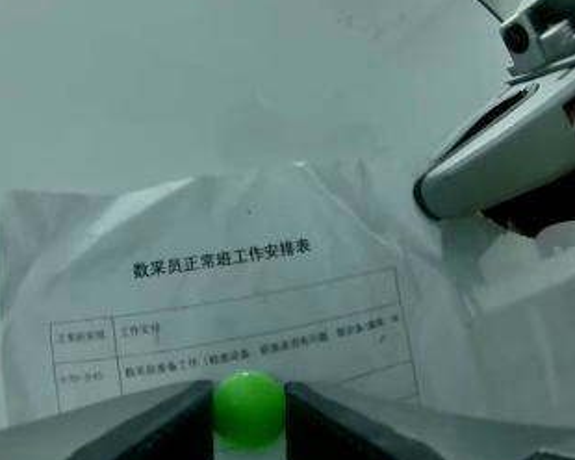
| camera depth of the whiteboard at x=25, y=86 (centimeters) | 12 |
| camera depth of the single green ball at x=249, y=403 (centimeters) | 10 |
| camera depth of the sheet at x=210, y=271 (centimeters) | 11 |
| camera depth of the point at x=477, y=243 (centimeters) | 16 |
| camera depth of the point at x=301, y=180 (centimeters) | 14 |
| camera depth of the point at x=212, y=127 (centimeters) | 14 |
